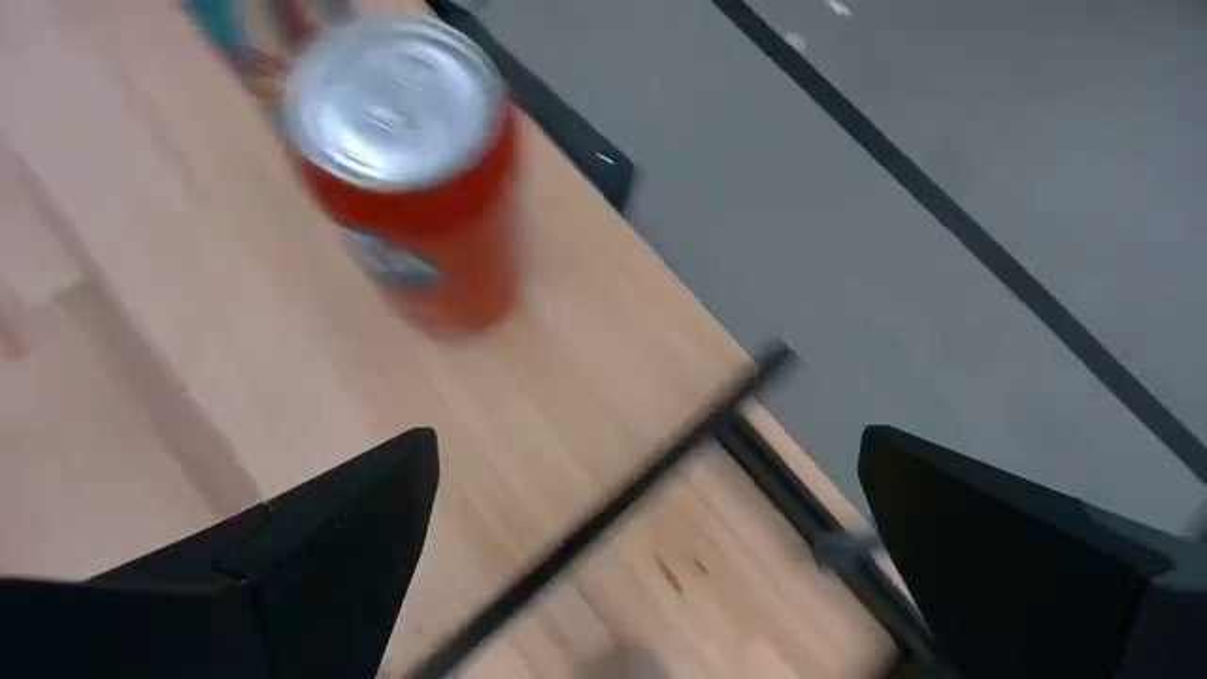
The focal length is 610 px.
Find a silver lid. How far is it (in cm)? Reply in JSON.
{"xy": [391, 112], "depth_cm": 16.3}
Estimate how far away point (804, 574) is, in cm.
40.2
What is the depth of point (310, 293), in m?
0.27
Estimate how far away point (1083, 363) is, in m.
1.44
